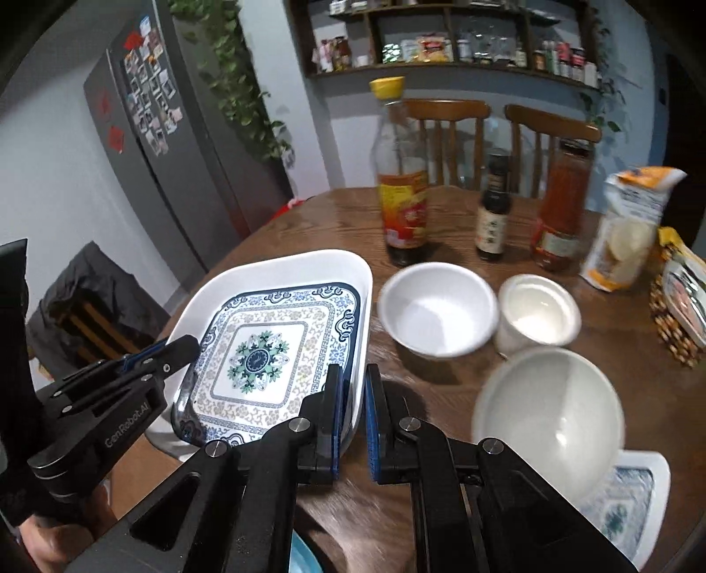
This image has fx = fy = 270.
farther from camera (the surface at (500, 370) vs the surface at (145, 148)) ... the surface at (145, 148)
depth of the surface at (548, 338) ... 19.6 cm
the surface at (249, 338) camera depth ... 17.2 cm
